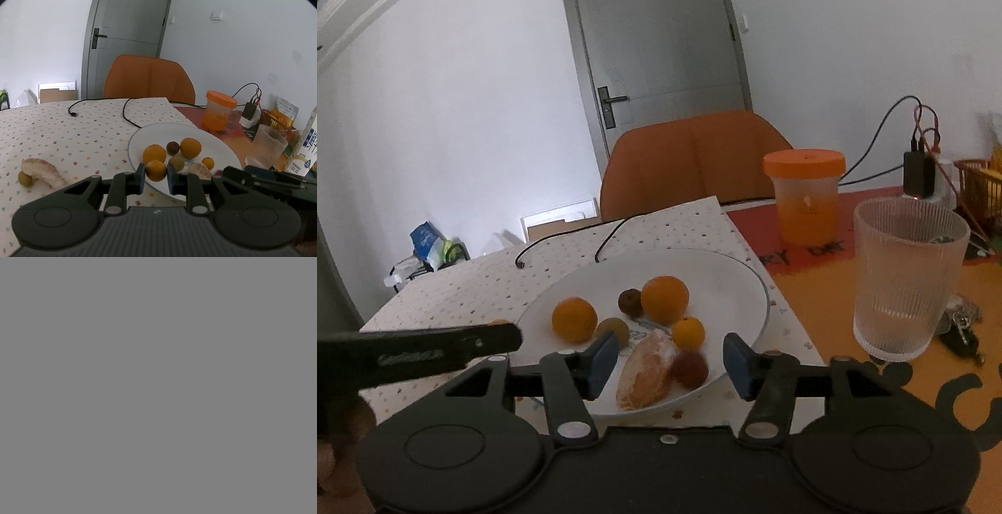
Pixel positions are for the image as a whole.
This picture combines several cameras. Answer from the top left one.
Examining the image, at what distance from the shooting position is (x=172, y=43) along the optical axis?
4.473 ft

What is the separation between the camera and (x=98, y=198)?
8.2 cm

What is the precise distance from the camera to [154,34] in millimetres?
1446

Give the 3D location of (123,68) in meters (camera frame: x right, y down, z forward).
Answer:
(-0.159, -0.295, 0.623)

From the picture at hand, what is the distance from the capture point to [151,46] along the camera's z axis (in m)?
1.522

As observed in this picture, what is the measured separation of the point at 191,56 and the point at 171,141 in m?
1.128

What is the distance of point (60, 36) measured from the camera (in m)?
1.026

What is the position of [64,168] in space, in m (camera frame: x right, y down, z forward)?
(-0.155, 0.061, 0.204)

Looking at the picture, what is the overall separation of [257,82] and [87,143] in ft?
2.807

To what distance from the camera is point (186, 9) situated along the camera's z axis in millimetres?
1054

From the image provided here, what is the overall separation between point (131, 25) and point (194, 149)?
161.1 centimetres

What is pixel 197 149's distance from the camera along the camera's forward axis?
0.273 m

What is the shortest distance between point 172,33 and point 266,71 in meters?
1.139

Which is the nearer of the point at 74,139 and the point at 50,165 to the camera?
the point at 50,165

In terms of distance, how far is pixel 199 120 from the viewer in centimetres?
49.0

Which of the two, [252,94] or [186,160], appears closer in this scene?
[186,160]

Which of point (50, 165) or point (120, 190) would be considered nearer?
point (120, 190)
